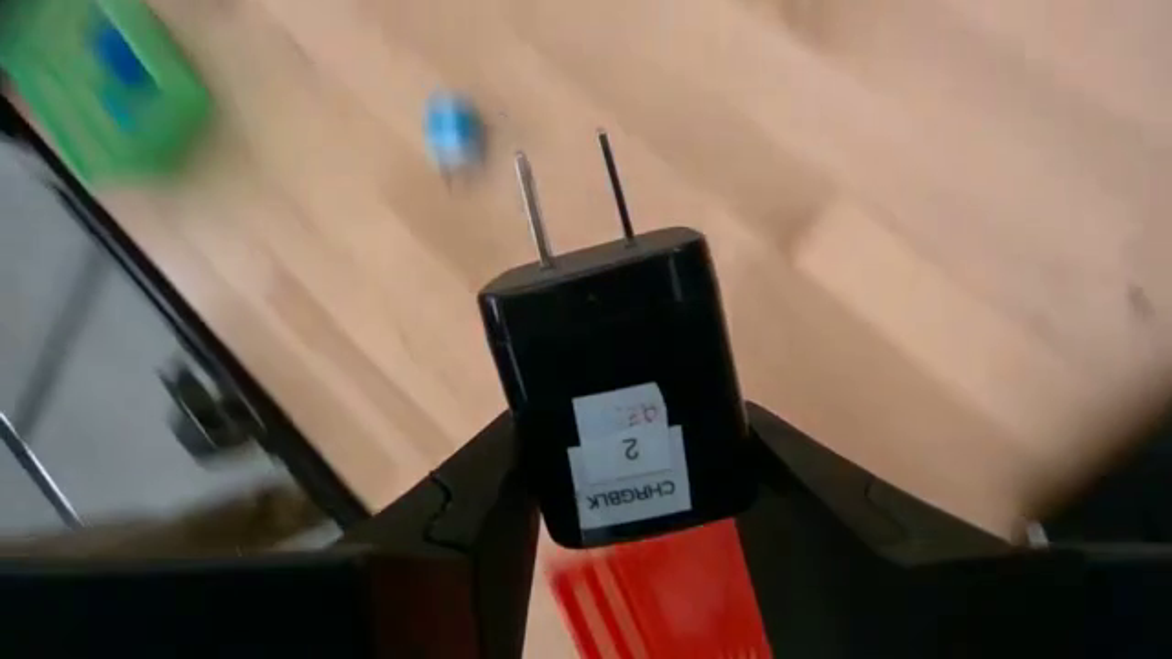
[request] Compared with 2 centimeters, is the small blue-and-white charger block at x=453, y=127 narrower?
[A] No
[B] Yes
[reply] [A]
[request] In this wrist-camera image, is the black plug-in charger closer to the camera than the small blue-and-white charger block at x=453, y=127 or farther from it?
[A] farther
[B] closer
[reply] [B]
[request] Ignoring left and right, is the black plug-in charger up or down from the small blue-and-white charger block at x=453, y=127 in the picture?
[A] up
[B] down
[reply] [B]
